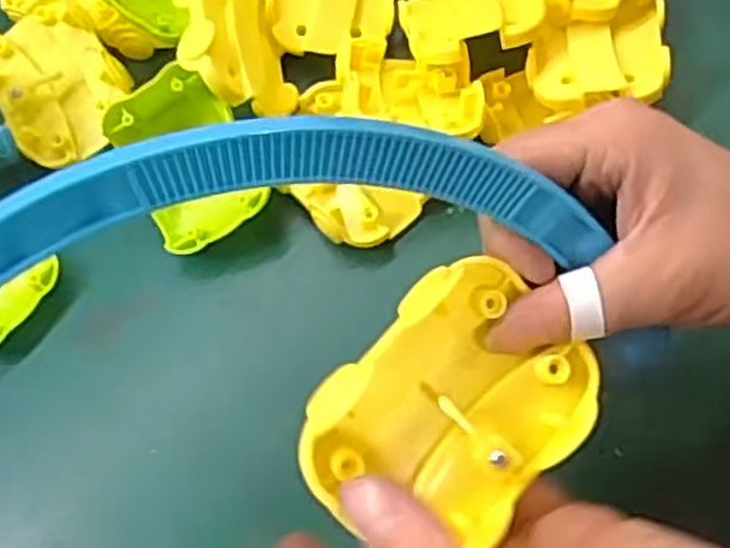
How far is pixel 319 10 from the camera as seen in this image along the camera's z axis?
418 mm

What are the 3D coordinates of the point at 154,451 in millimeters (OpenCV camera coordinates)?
(-87, 73, 368)

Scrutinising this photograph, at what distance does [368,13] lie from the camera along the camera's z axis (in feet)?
1.383

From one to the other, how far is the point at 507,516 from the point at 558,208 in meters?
0.089

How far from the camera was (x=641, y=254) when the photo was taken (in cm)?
24.4

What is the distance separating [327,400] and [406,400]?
2.7 centimetres

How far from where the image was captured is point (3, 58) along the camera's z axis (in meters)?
0.431

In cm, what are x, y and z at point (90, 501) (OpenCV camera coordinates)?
(-11.1, 9.1, 36.1)

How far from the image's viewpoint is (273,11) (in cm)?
42.0

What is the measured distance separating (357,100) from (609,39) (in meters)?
0.126

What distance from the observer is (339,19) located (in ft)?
1.366

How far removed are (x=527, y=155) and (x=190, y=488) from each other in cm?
20.5

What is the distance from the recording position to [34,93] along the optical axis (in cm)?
42.2

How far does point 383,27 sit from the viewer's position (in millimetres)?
423

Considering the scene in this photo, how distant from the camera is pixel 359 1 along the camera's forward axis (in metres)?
0.421

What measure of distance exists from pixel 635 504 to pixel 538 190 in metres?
0.153

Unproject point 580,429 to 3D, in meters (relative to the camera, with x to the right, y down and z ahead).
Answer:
(0.062, 0.044, 0.250)

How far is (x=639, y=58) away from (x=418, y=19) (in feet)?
0.350
